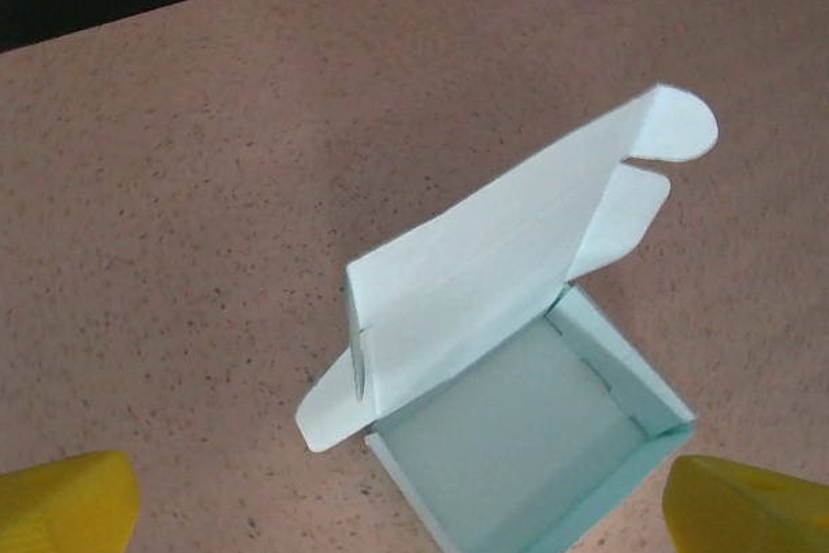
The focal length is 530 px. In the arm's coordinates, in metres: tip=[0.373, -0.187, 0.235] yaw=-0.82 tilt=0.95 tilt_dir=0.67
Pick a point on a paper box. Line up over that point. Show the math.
Paper box: pixel (515, 409)
Spot straight below the gripper: (352, 531)
Offset right in the image ≈ 0.097 m
Offset up in the image ≈ 0.070 m
Image right, in the arm's axes = (cos(yaw), sin(yaw)) = (cos(-0.82), sin(-0.82)) = (0.682, -0.731)
Image up, in the arm's axes = (-sin(yaw), cos(yaw)) = (0.731, 0.682)
Move = offset right × image right + offset up × image up = 0.097 × (0.682, -0.731) + 0.070 × (0.731, 0.682) = (0.117, -0.023) m
Goal = tip + move = (0.373, -0.187) + (0.117, -0.023) = (0.490, -0.210) m
Length of the move = √(0.117² + (-0.023)²) = 0.119 m
Lined up already (within 0.02 m)? 0.119 ≥ 0.02, so no
